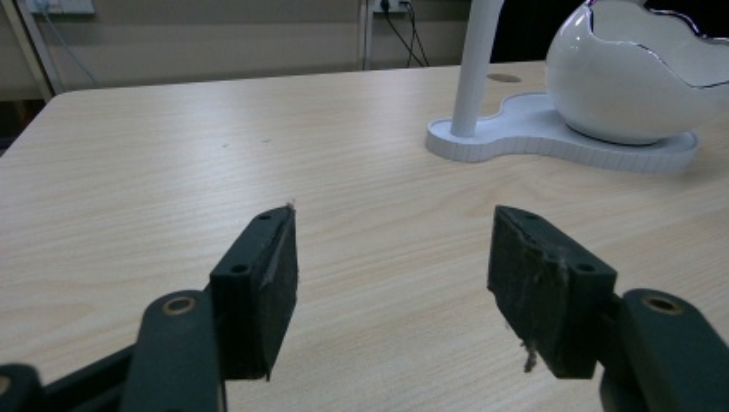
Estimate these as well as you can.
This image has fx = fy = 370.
deeper object, point (207,378) vs point (367,272): point (367,272)
deeper object, point (439,141) vs point (344,258): point (439,141)
deeper object, point (81,42) vs point (358,187): point (81,42)
point (344,258) distance from point (367,272) (cm): 1.5
